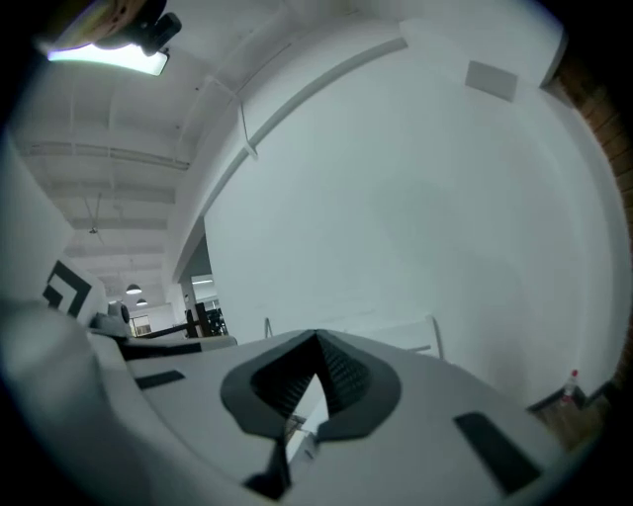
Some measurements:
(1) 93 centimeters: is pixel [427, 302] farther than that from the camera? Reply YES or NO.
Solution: NO
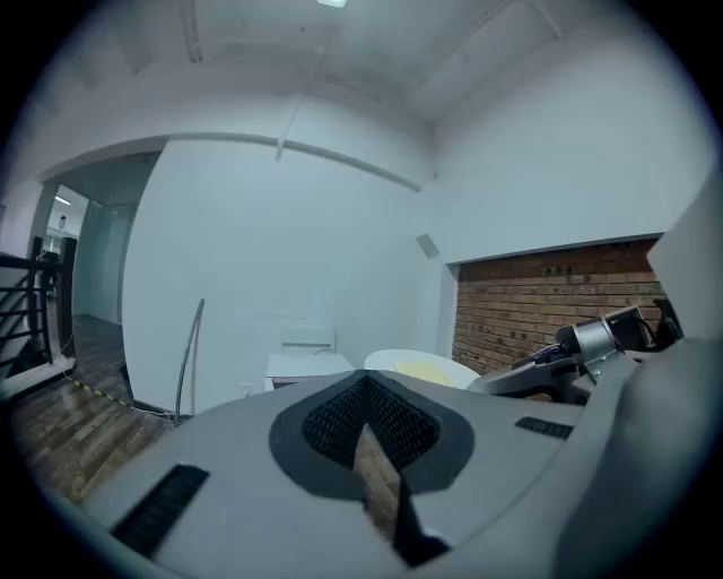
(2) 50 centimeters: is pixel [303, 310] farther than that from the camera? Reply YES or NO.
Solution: YES
